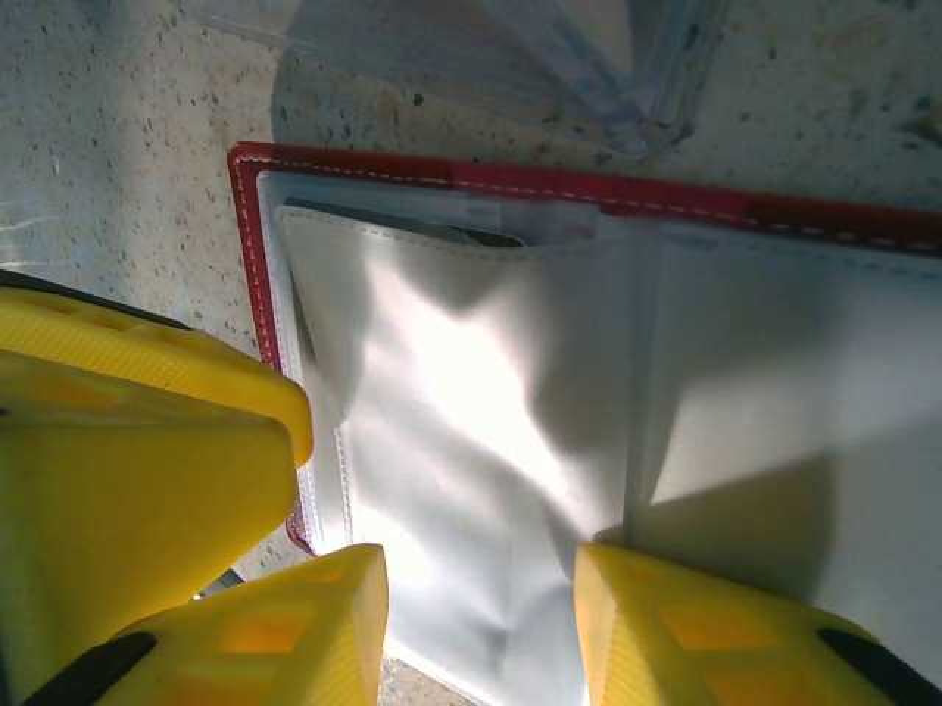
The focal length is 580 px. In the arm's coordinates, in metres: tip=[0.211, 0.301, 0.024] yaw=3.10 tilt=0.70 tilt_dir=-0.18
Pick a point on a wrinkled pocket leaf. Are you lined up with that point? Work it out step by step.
Wrinkled pocket leaf: at (486, 443)
Where the gripper would land if it went straight down: (511, 547)
Error right in the image ≈ -0.005 m
Error up in the image ≈ 0.019 m
Image right, in the arm's axes = (cos(yaw), sin(yaw)) = (cos(3.10), sin(3.10)) = (-0.999, 0.042)
Image up, in the arm's axes = (-sin(yaw), cos(yaw)) = (-0.042, -0.999)
Move = error right × image right + error up × image up = -0.005 × (-0.999, 0.042) + 0.019 × (-0.042, -0.999) = (0.004, -0.019) m
New position = tip + move = (0.211, 0.301) + (0.004, -0.019) = (0.215, 0.282) m
Distance to move = √(0.004² + (-0.019)²) = 0.019 m
Lined up (within 0.02 m)? 0.019 < 0.02, so yes
